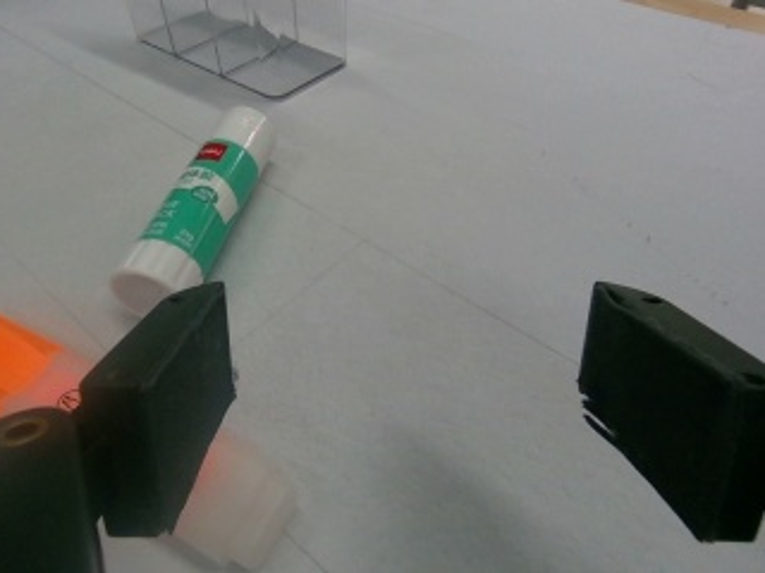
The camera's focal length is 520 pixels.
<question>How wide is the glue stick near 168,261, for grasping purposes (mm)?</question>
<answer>~22 mm</answer>
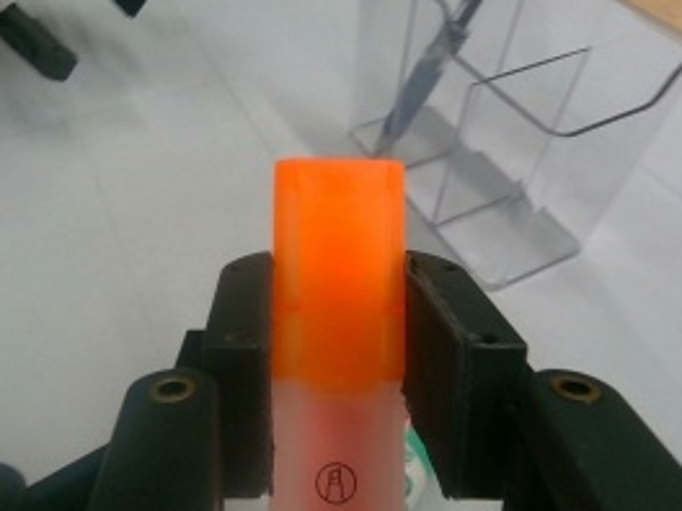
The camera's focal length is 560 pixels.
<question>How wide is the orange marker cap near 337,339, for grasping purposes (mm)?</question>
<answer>~22 mm</answer>
